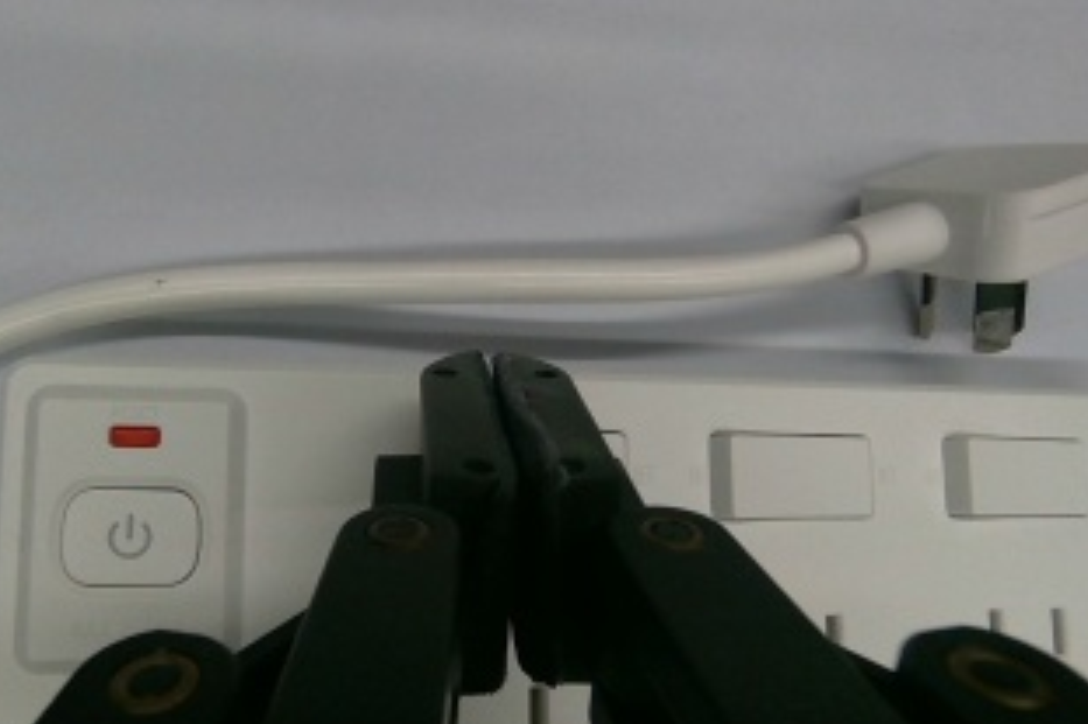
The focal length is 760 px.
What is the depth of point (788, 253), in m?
0.131
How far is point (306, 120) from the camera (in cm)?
14.1
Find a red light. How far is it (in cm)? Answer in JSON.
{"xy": [134, 435], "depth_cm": 10.5}
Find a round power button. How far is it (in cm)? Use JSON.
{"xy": [131, 536], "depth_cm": 10.4}
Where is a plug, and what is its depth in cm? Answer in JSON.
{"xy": [1026, 201], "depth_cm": 12.5}
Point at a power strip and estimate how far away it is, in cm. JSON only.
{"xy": [904, 578], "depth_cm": 12.5}
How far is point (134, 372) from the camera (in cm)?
10.7
